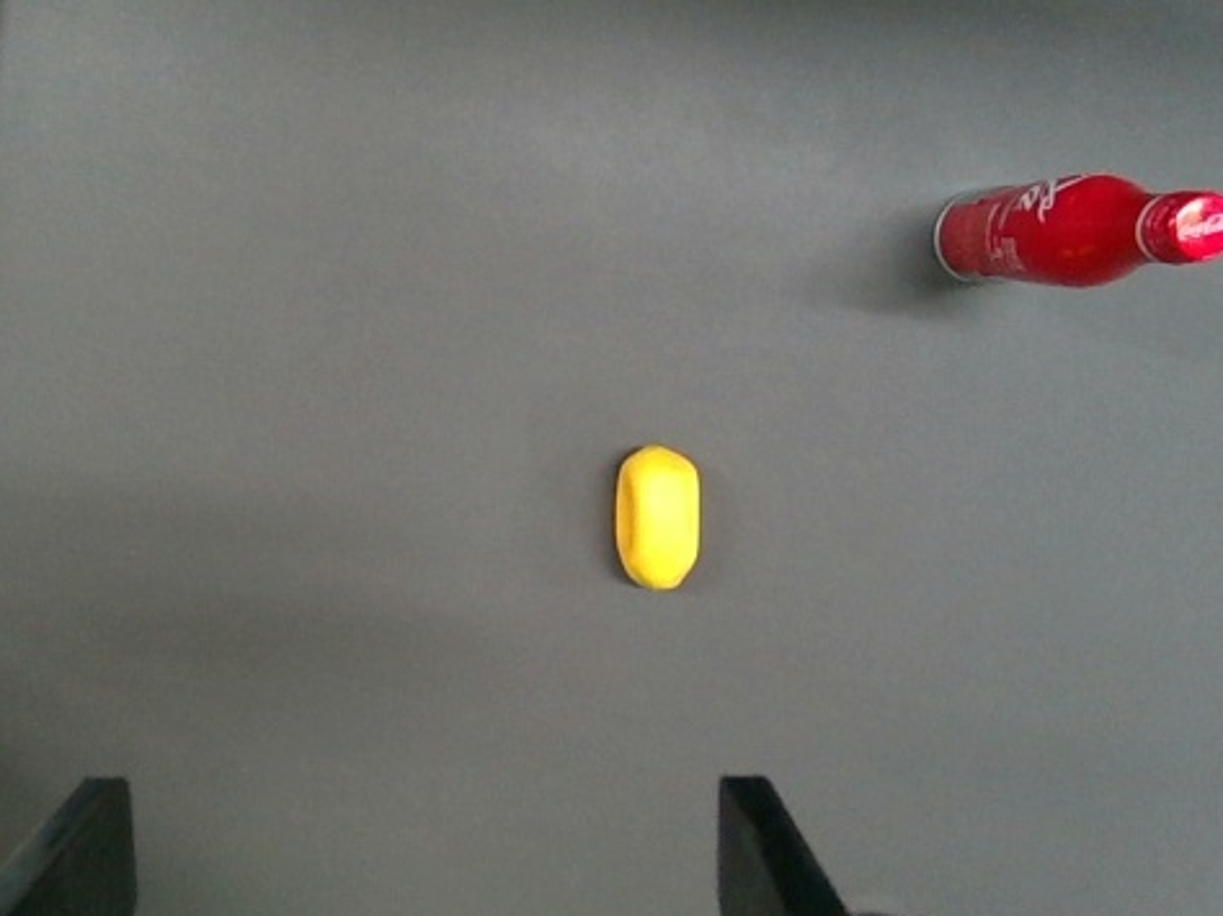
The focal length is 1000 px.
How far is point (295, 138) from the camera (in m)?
0.553
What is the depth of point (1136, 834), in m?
0.627
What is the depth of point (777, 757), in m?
0.618
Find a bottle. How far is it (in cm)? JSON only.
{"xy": [1079, 228], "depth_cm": 43.3}
